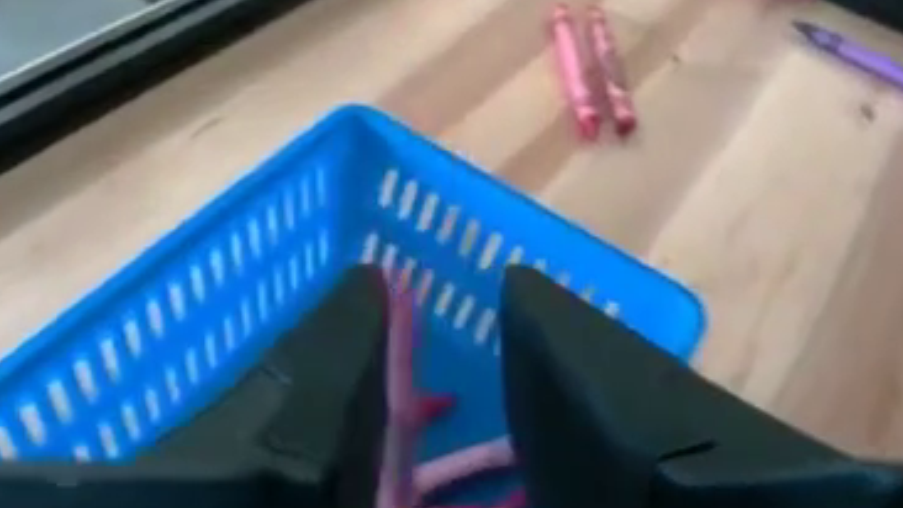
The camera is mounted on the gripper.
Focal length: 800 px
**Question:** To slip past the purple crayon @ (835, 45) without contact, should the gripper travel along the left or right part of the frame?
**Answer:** left

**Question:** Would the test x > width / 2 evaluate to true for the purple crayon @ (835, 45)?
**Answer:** yes

